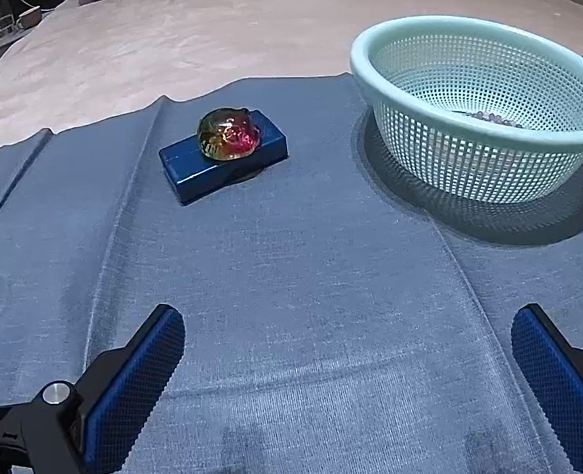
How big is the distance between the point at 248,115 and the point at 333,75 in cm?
14.4

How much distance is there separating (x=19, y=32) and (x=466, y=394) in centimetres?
165.6

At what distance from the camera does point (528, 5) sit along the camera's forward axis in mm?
611

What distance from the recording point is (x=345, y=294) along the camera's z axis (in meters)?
0.212

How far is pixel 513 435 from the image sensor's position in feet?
0.472

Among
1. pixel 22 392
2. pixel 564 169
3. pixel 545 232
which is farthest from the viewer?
pixel 545 232

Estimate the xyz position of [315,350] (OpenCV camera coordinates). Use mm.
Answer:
(11, 55, 190)

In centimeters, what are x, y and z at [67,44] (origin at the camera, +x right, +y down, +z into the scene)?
(-47.4, -37.3, 67.7)

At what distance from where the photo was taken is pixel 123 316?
0.694ft

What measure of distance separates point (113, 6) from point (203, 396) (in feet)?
3.525

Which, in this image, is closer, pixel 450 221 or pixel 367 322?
pixel 367 322

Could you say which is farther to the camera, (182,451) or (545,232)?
(545,232)

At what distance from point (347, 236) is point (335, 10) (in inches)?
19.45

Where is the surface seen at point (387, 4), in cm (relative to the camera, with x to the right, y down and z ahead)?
(15.5, -39.2, 59.3)

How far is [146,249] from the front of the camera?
249 mm

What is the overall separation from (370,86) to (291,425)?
0.615 feet

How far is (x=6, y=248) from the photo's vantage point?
0.262m

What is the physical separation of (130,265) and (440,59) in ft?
0.964

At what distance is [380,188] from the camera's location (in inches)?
10.51

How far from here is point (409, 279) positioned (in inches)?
8.37

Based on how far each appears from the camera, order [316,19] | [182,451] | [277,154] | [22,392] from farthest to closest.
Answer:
[316,19] → [277,154] → [22,392] → [182,451]

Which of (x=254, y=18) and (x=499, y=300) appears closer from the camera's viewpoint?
(x=499, y=300)

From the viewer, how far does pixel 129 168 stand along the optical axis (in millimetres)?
313
